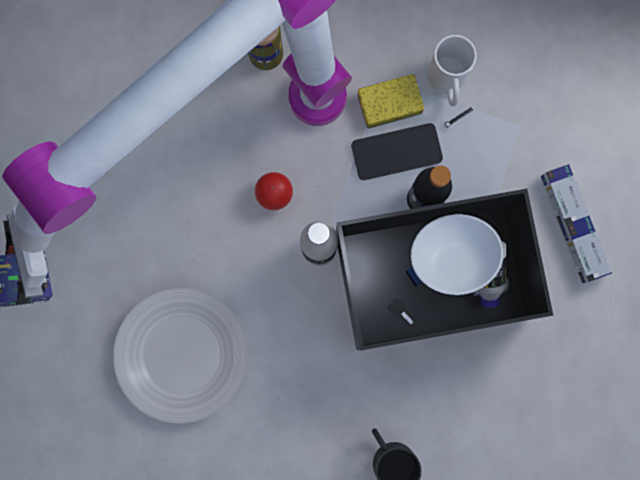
depth to the bowl at <457, 254>	4.8 feet
distance camera to the bottle at <319, 243>	4.5 feet
measured distance the bottle at <319, 243> to point <203, 316>	1.0 feet
the phone at <397, 151> camera distance	5.3 feet
point <513, 277> z distance from camera	5.2 feet
point <449, 257> z-depth	4.8 feet
